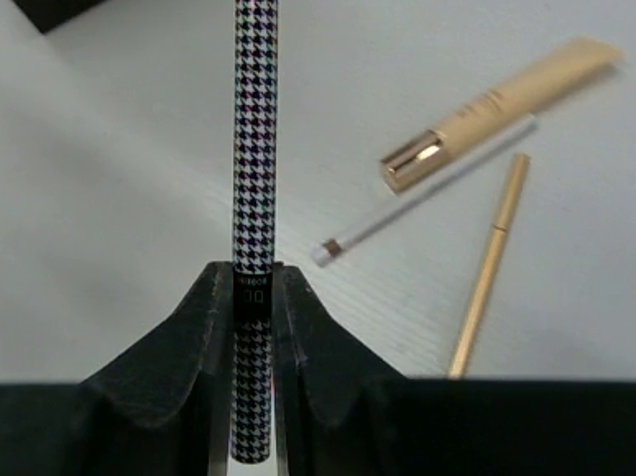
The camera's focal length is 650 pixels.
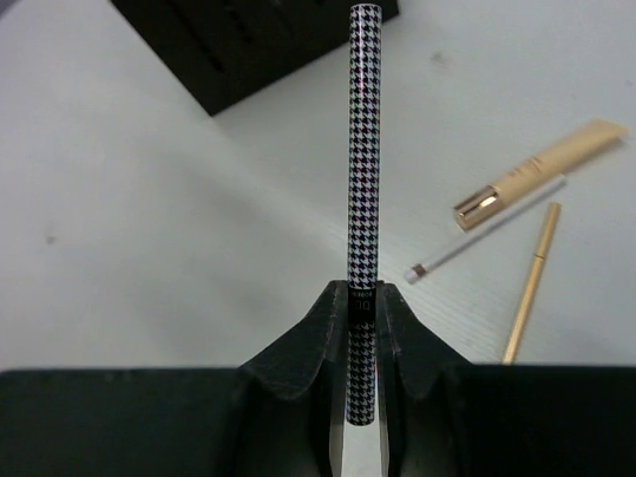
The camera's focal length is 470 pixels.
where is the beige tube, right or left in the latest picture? right
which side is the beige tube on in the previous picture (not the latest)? right
